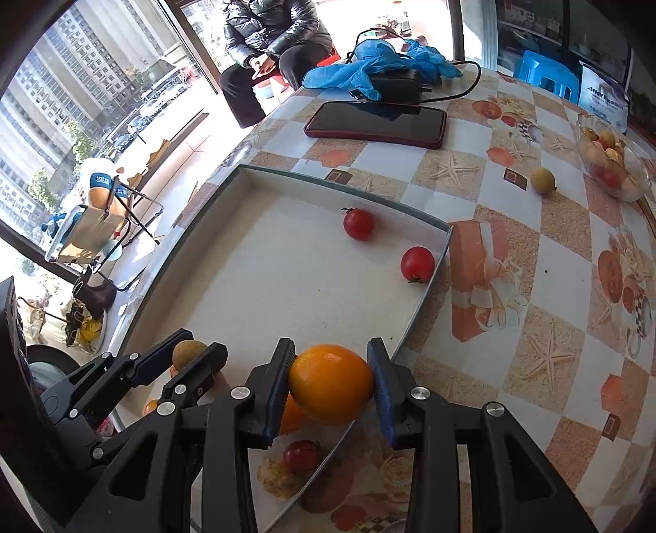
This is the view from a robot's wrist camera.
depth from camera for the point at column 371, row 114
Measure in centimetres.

24.9 centimetres

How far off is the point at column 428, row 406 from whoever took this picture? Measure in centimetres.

6.7 centimetres

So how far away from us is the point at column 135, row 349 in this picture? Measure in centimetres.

19.5 centimetres

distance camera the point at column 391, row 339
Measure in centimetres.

15.9 centimetres

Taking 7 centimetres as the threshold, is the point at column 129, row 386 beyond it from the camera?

yes

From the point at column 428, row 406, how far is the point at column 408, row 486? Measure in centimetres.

10.8 centimetres

